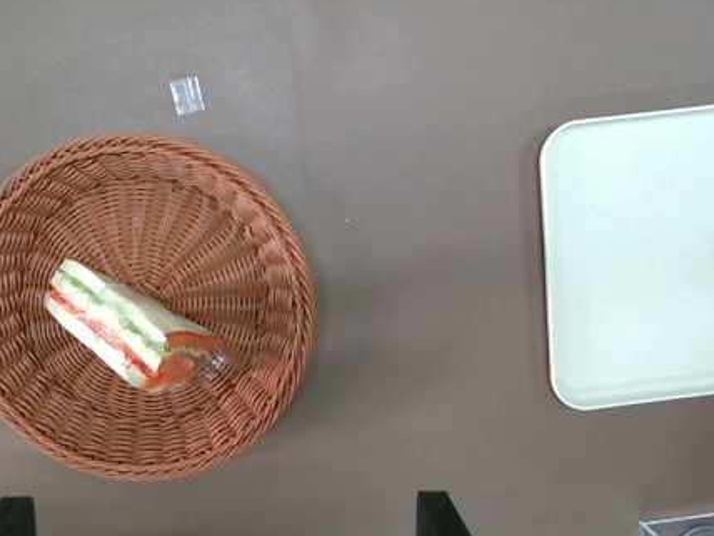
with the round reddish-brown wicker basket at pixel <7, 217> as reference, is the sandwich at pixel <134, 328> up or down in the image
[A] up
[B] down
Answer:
B
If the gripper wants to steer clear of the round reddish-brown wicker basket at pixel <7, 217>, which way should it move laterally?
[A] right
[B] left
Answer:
A
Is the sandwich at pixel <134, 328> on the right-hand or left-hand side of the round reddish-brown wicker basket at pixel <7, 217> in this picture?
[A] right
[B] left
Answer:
A
